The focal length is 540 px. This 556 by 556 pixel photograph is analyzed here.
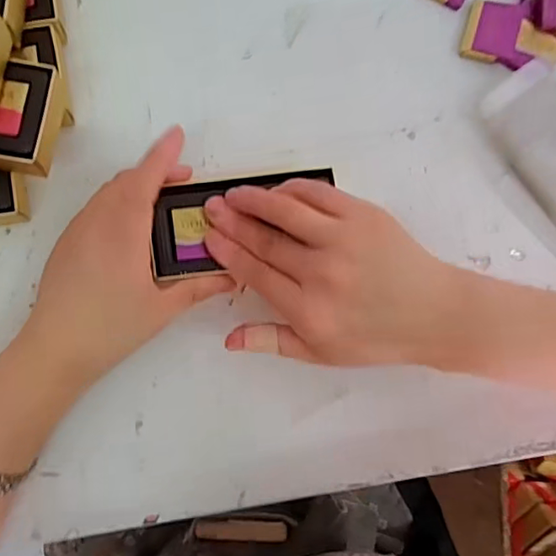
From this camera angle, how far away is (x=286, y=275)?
29.2cm

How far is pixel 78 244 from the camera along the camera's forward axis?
286mm

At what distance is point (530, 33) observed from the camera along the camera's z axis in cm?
38.7

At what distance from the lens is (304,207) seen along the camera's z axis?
0.286 meters

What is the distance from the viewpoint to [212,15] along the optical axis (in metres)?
0.362

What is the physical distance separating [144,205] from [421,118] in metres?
0.206

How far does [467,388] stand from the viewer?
36.5 centimetres

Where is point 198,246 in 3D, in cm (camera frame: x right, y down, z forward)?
(-4.9, -1.9, 32.3)

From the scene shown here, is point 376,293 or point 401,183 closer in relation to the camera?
point 376,293

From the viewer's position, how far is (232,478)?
0.337 meters

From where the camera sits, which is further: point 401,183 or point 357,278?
point 401,183

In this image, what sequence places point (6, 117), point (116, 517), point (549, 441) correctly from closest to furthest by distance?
point (6, 117) < point (116, 517) < point (549, 441)

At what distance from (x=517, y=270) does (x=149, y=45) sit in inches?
11.11

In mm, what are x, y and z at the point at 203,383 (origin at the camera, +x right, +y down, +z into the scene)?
(-48, 67, 337)

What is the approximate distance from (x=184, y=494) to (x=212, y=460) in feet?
0.090

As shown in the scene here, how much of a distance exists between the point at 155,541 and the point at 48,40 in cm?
45.9

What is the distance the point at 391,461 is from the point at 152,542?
0.296m

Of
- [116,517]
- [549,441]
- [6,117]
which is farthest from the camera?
[549,441]

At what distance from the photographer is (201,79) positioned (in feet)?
1.171

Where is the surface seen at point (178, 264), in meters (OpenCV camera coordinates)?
(-0.060, -0.008, 0.315)

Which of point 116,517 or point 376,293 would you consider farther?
point 116,517

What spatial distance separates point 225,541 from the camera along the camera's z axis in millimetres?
451

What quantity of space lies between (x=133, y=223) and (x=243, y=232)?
67 mm
